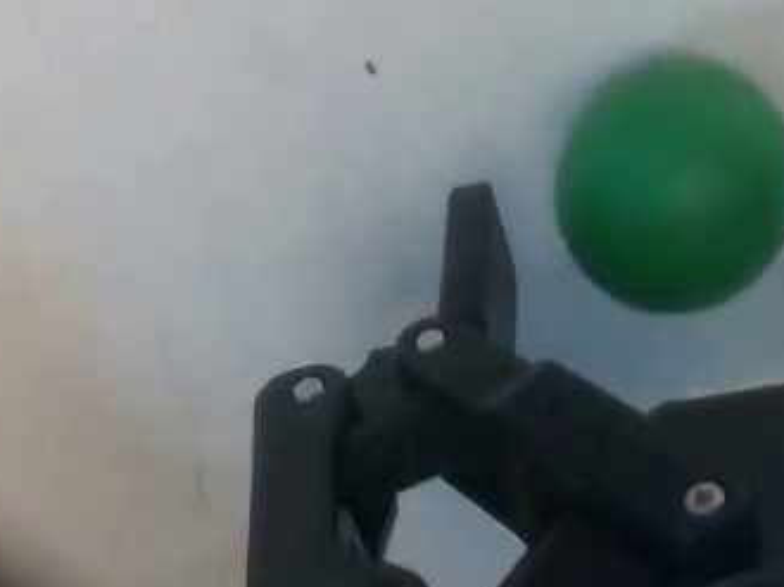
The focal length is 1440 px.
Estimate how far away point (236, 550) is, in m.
0.34
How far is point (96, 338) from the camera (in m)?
0.30
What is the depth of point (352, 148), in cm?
27.2
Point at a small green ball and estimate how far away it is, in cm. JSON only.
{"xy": [680, 181], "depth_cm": 23.2}
